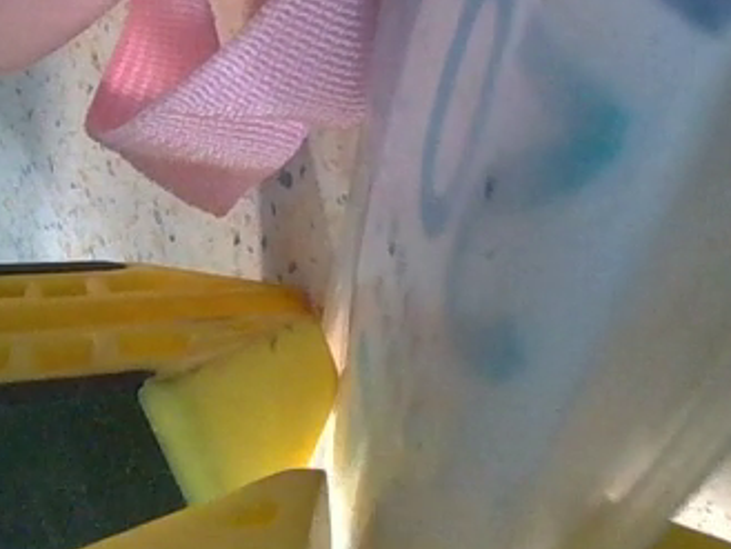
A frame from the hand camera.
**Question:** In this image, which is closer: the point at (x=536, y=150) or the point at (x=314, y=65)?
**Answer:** The point at (x=536, y=150)

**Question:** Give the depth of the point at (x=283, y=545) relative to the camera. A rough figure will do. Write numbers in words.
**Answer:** Seventy-six millimetres

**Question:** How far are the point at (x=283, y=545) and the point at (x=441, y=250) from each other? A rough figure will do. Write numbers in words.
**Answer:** Thirty-two millimetres

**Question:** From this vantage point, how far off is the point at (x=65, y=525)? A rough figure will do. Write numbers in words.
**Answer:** One hundred ten millimetres

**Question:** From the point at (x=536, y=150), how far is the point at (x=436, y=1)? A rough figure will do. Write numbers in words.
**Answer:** Twenty-eight millimetres

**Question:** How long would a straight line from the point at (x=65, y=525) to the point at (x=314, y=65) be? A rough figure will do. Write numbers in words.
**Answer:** Sixty-six millimetres

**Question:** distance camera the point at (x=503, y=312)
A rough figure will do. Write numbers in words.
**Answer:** Eighty millimetres

